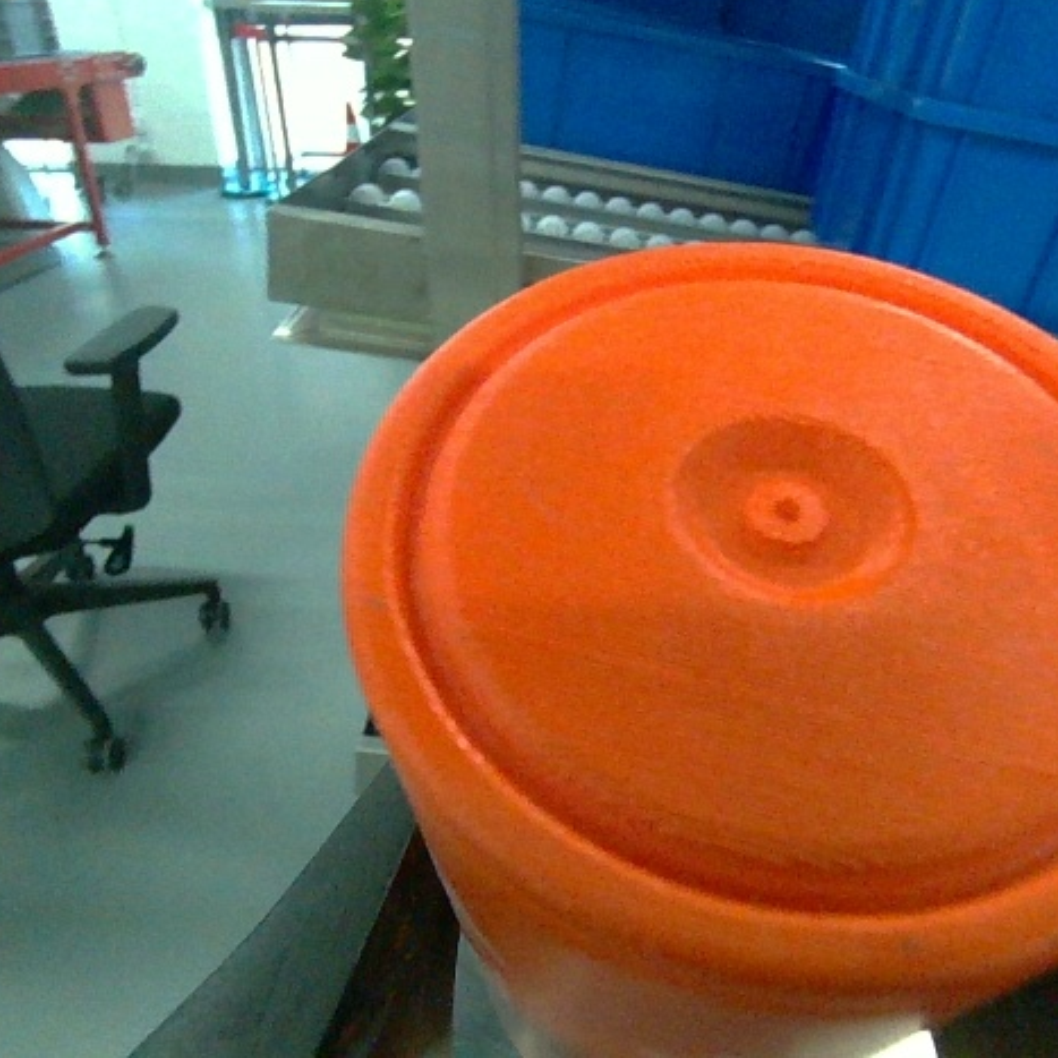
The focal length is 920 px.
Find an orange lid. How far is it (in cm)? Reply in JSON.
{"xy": [787, 608], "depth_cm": 6.2}
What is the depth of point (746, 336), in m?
0.065
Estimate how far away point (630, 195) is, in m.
1.058
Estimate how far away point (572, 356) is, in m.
0.065
